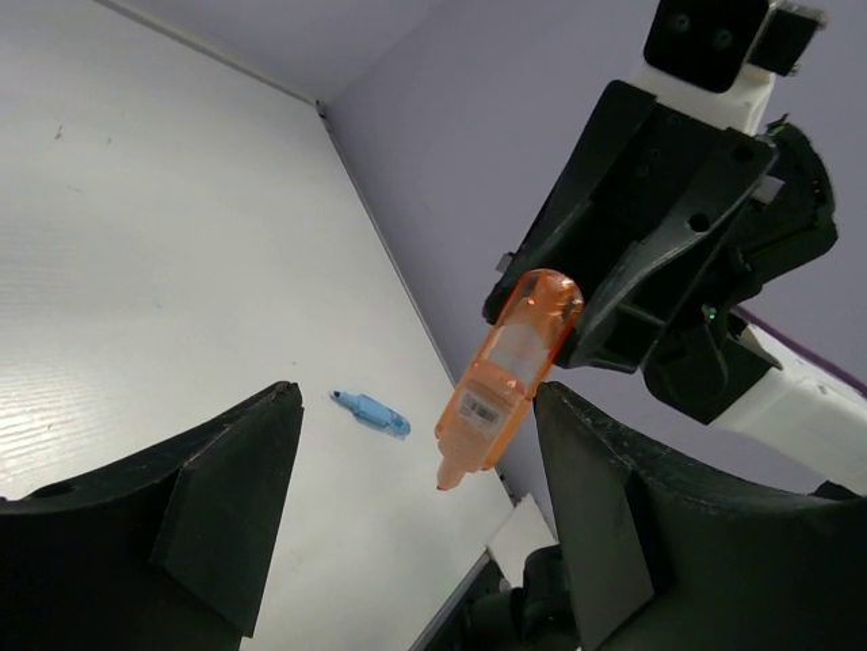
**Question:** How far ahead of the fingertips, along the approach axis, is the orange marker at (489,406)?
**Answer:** roughly 1.1cm

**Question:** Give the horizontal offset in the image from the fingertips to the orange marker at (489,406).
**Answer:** 2.3cm to the right

